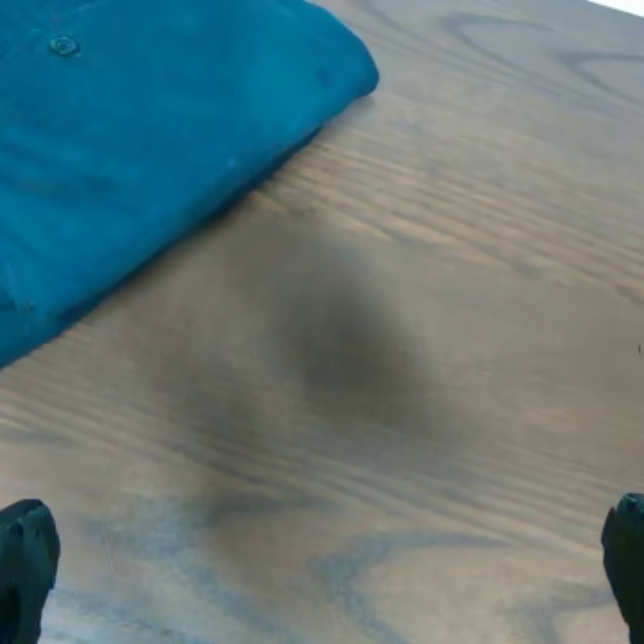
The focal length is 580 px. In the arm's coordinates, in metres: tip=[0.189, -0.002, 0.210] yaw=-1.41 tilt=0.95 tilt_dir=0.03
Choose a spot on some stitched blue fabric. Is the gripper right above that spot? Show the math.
Stitched blue fabric: at (29, 135)
Going straight down, the gripper lands at: (249, 592)
Error right in the picture ≈ -0.134 m
Error up in the picture ≈ 0.206 m
Picture right, in the arm's axes = (cos(yaw), sin(yaw)) = (cos(-1.41), sin(-1.41)) = (0.160, -0.987)
Picture up, in the arm's axes = (-sin(yaw), cos(yaw)) = (0.987, 0.160)
Move = error right × picture right + error up × picture up = -0.134 × (0.160, -0.987) + 0.206 × (0.987, 0.160) = (0.182, 0.165) m
New position = tip + move = (0.189, -0.002) + (0.182, 0.165) = (0.371, 0.163) m
Length of the move = √(0.182² + 0.165²) = 0.246 m
Lined up (within 0.02 m)? 0.246 ≥ 0.02, so no
